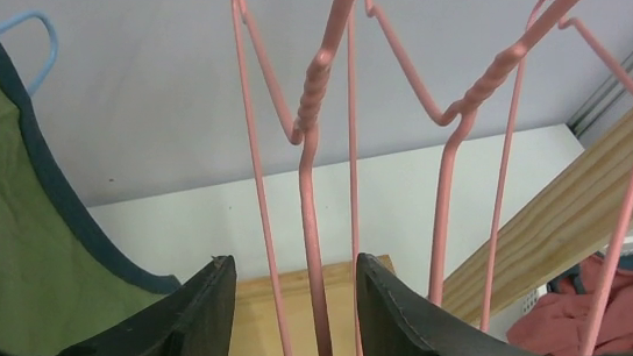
**Question:** In this image, is the fabric @ (22, 276) less than 400 millimetres from the tips of the fingers? (Y/N)
**Answer:** Y

